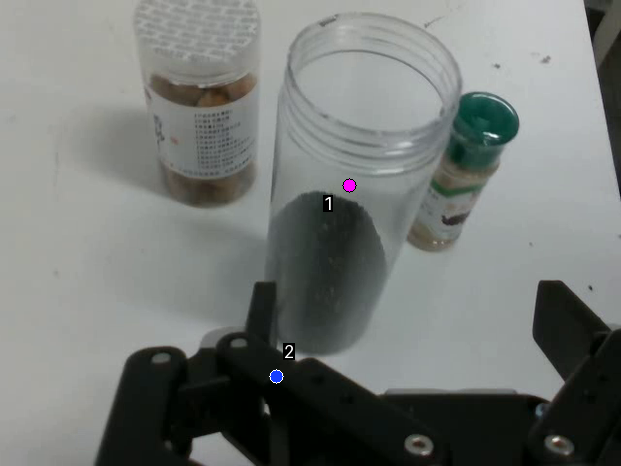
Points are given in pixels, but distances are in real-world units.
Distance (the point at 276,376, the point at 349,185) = 4.3 inches
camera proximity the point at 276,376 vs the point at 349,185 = the point at 276,376
